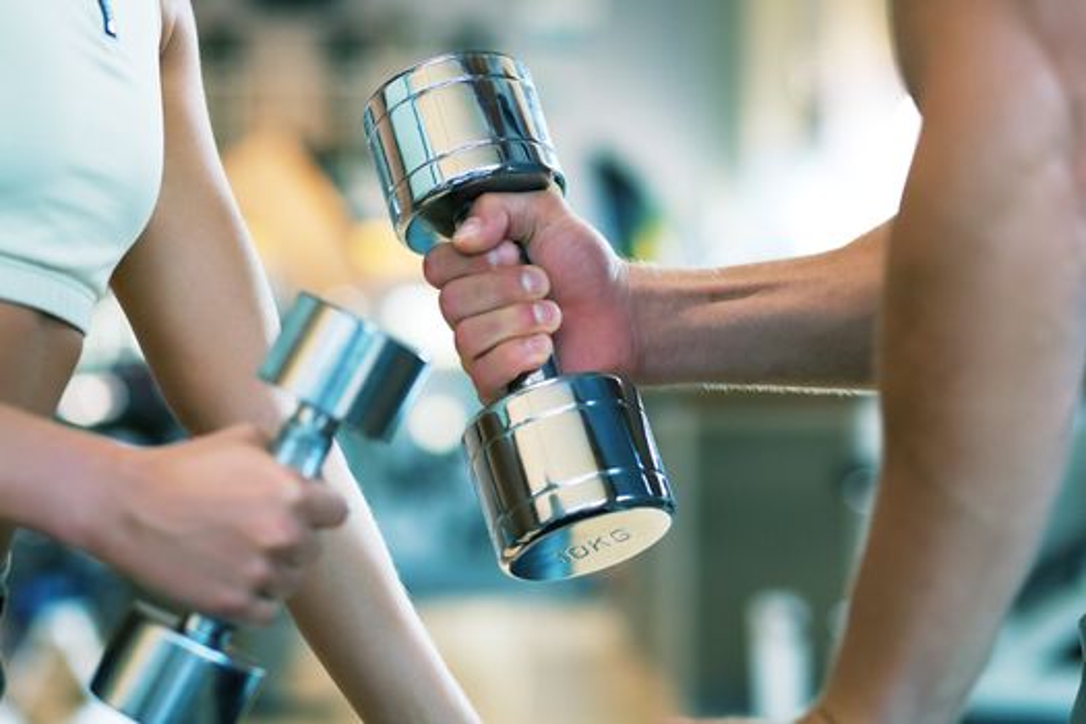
What would a ruler say the dumbbell handle near [303, 460] is, lengthwise, in m?
0.120 m
Can you tell how far the dumbbell handle near [303, 460] is from the camera, in m?
1.164 m
